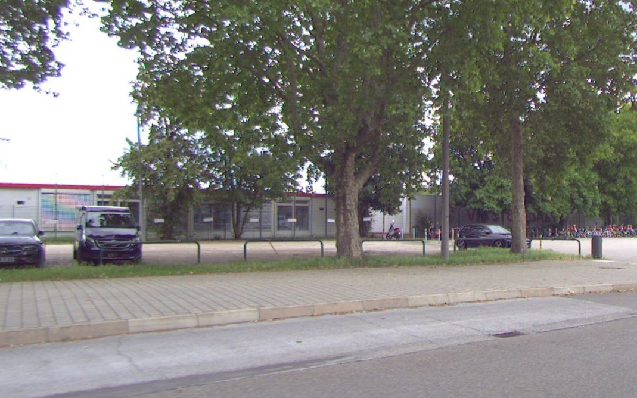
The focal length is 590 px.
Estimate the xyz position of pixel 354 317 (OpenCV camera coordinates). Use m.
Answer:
(0.59, 1.84, 9.47)

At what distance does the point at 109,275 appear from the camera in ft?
49.4

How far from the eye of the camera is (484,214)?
170 ft

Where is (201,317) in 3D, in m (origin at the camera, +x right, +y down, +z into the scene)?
(-1.78, 1.77, 9.45)

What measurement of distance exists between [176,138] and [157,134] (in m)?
2.47

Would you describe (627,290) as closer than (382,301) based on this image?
No

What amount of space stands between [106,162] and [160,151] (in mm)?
3684

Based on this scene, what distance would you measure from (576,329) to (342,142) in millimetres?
13330

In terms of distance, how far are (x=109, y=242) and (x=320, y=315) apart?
12587 mm

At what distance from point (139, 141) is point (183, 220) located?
584cm

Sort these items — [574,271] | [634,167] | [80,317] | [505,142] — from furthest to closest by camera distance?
1. [634,167]
2. [505,142]
3. [574,271]
4. [80,317]

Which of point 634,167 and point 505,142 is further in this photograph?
point 634,167

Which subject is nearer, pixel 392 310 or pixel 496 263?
pixel 392 310

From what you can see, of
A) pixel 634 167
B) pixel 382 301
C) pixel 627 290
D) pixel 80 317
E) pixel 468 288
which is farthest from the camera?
pixel 634 167

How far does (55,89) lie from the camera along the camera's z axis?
18.7m

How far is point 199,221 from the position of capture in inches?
1682

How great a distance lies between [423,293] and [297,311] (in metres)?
2.74

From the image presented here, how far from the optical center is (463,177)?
148 feet

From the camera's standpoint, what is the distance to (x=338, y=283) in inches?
483

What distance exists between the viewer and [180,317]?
30.4 ft

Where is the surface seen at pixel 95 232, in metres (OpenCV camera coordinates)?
(-7.18, 1.05, 20.44)

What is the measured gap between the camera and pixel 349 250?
65.5ft

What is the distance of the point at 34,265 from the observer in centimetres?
1758
